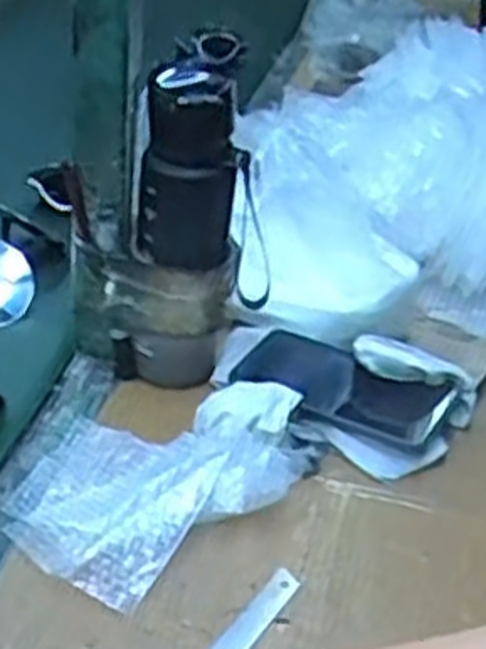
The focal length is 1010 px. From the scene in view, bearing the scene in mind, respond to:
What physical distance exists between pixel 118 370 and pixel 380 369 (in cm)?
20.7

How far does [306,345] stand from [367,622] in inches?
11.04

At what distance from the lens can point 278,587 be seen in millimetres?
626

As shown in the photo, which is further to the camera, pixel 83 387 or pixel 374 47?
pixel 374 47

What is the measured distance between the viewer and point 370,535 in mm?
679

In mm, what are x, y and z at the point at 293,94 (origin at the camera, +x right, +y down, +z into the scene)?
(55, -264, 1267)

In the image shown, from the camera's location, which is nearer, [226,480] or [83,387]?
[226,480]

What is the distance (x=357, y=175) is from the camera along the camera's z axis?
37.02 inches

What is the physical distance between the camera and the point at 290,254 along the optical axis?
0.805 metres

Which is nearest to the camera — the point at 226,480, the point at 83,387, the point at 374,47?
the point at 226,480

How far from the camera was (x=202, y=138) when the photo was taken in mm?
735

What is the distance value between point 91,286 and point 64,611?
0.287 metres

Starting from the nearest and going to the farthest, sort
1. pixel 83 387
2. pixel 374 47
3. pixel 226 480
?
pixel 226 480, pixel 83 387, pixel 374 47

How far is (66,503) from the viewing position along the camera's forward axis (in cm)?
65.6

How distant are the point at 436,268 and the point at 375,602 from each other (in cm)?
39.7

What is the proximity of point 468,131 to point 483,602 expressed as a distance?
18.79 inches

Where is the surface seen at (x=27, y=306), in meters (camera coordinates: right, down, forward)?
(-0.185, -0.015, 0.869)

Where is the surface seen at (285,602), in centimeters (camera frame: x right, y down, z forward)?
(2.7, 17.4, 61.9)

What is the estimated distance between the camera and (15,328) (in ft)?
2.804

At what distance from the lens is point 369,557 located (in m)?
0.660

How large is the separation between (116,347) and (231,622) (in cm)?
28.3

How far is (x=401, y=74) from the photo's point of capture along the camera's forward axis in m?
1.085
